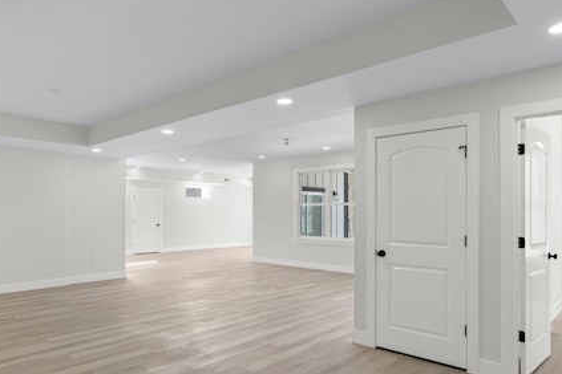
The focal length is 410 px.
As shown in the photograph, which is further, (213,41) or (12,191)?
(12,191)

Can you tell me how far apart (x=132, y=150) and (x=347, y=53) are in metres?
4.97

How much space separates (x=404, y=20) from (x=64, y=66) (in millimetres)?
3005

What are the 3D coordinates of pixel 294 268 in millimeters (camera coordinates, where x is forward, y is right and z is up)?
(9192, 291, -1873)

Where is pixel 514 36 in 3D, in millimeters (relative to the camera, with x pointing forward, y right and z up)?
(2502, 1386, 892)

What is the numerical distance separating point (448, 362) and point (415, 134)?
1.97m

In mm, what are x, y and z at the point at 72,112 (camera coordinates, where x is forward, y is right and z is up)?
(5473, -2848, 1016)

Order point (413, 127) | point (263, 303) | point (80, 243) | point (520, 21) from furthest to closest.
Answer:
1. point (80, 243)
2. point (263, 303)
3. point (413, 127)
4. point (520, 21)

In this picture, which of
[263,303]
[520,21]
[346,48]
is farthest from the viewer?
[263,303]

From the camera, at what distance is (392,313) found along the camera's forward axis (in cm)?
376

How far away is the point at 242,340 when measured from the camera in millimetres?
4002

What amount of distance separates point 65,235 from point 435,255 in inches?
249

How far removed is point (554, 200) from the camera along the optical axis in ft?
16.2

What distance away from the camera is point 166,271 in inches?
344

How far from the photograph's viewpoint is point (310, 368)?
130 inches

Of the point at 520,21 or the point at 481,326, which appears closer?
the point at 520,21

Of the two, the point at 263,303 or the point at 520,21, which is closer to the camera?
the point at 520,21

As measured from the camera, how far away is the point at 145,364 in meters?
3.35

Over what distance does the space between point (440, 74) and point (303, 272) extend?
6.07 m

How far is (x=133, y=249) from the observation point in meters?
11.8

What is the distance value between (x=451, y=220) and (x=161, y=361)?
2.74 m

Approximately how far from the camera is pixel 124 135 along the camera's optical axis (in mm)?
5687

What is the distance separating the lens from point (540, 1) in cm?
209
